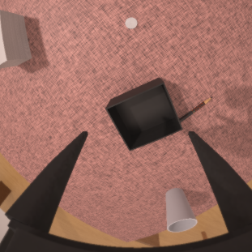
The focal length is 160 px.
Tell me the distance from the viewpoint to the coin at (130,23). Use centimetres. 21.7
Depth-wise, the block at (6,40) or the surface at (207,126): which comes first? block at (6,40)
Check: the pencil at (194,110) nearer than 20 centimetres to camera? no
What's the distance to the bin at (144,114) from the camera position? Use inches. 11.3
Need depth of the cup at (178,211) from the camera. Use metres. 0.300
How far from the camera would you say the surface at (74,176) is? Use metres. 0.378
